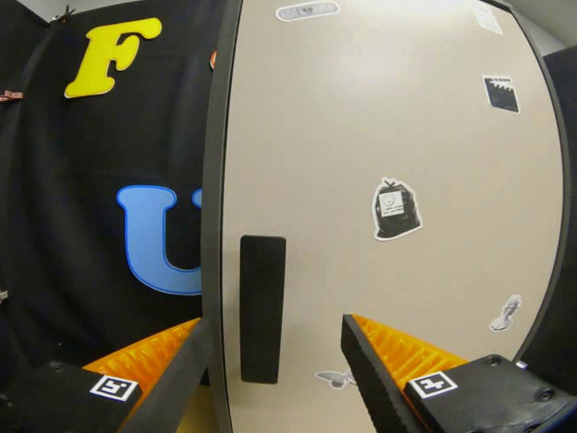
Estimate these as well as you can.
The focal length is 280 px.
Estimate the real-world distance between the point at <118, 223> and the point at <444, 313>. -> approximately 26.6 inches
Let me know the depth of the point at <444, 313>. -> approximately 8.4 inches
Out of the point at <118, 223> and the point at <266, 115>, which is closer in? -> the point at <266, 115>
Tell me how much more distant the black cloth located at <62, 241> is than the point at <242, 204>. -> approximately 14.1 inches
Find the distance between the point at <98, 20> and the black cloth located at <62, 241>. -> approximately 32.3 inches
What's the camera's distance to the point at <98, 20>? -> approximately 21.4 inches
